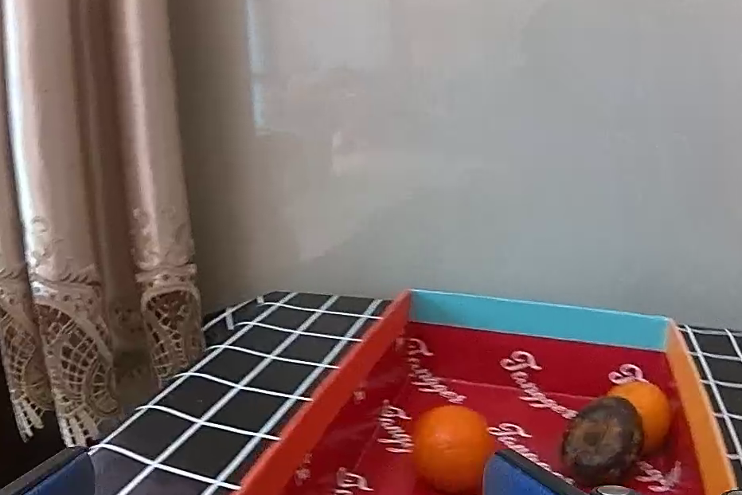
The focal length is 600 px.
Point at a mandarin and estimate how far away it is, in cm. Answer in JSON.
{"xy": [452, 441], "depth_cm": 25.3}
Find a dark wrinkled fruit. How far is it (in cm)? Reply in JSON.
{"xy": [603, 438], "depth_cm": 24.7}
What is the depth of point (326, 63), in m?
0.52
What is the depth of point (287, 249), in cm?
59.9
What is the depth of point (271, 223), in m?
0.60
